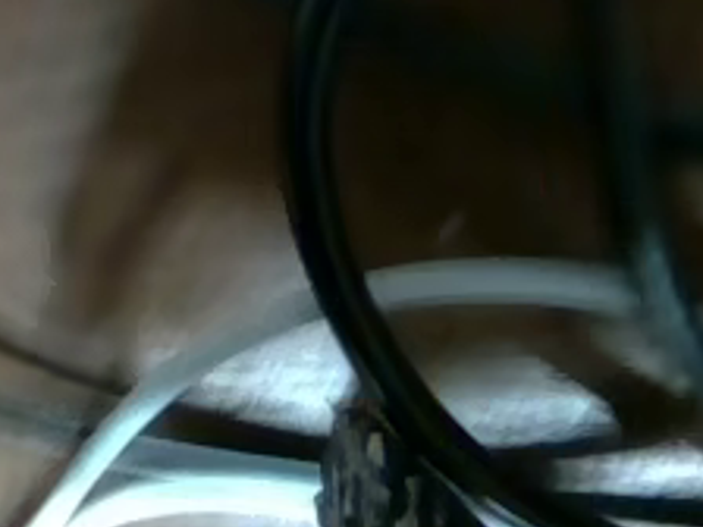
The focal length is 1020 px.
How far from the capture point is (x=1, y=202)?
102 millimetres

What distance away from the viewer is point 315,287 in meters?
0.098

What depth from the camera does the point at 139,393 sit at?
110mm

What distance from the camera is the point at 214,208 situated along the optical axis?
10.0 cm

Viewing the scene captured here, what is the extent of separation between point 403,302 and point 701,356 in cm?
2.5

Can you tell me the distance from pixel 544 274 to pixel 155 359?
40mm

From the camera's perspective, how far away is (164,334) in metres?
0.107

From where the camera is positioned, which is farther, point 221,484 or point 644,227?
point 221,484

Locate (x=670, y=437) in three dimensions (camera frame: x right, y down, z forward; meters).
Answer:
(0.028, 0.016, 0.104)

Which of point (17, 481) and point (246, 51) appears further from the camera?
point (17, 481)

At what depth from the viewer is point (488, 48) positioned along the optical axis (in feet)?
0.293

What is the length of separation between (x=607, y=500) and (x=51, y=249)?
6.0cm

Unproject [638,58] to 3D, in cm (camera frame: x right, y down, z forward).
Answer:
(2.3, -1.7, 8.8)

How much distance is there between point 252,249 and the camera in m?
0.101

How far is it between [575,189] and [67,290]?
5.1 cm

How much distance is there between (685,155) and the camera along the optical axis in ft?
0.300
